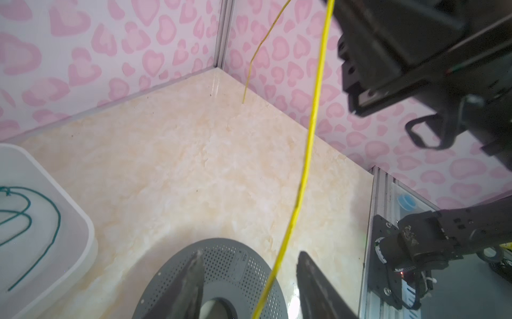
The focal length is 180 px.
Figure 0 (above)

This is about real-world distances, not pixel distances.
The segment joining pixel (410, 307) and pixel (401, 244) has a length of 119 mm.
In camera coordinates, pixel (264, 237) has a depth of 379 mm.
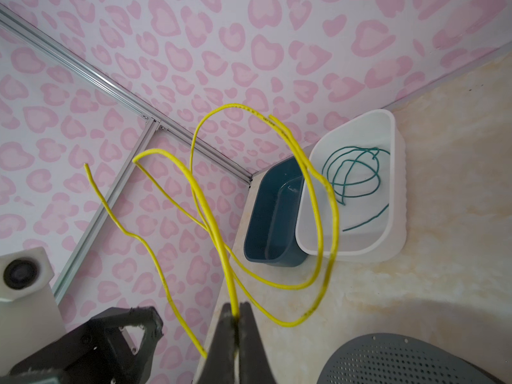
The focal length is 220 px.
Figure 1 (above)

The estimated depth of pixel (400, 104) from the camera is 456 mm.
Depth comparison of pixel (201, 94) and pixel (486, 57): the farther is pixel (201, 94).
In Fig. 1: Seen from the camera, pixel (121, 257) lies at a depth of 585 mm.
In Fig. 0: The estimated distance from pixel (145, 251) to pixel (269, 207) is 259 mm.
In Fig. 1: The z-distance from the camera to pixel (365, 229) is 377 mm.
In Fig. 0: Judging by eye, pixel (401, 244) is 377 mm from the camera.
